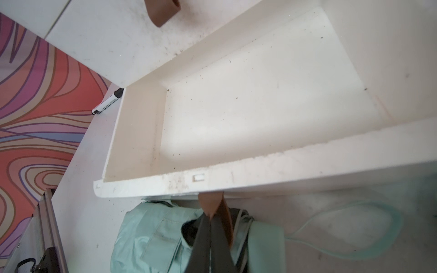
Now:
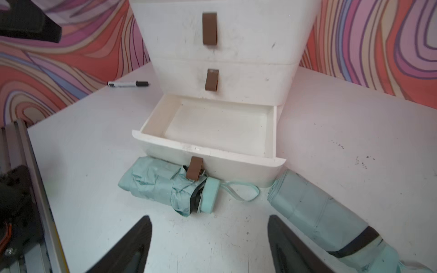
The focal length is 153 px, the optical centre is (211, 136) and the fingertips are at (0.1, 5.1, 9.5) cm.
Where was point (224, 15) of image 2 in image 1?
out of view
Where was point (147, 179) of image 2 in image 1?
[135, 268]
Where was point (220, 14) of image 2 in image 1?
out of view
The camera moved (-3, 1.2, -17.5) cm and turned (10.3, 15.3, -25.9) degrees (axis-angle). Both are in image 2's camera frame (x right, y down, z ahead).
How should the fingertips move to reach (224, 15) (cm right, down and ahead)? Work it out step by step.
In image 1: out of view, so can't triangulate
Estimated depth ≈ 22.0 cm
Right of the camera ≈ 2.0 cm
Down from the camera ≈ -16.3 cm
Offset = (right, down, depth) − fingertips = (2.0, -16.3, 22.0) − (0.1, 5.1, 9.5) = (1.9, -21.4, 12.5) cm
Would the fingertips close on that exact spot? no
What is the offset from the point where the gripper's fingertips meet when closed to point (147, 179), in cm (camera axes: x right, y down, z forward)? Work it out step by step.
In image 1: (135, 268)
Lens distortion: small
Without the rotation = (135, 268) rotated by (-10.3, -15.3, 25.9) degrees = (-43, 290)
Disparity in x = -43 − 147 = -190 px
Pixels from centre = -43 − 211 = -254 px
Depth = (focal length × move right − pixels from centre × move ahead) / disparity = (153 × (-3) − (-254) × (-17.5)) / (-190) = (-459 − 4445) / (-190) = -4904 / (-190) = 25.8 cm
Right of the camera ≈ -10.8 cm
Down from the camera ≈ 6.8 cm
Offset = (right, down, depth) − fingertips = (-10.8, 6.8, 25.8) − (0.1, 5.1, 9.5) = (-10.9, 1.7, 16.3) cm
Would the fingertips close on that exact spot? no
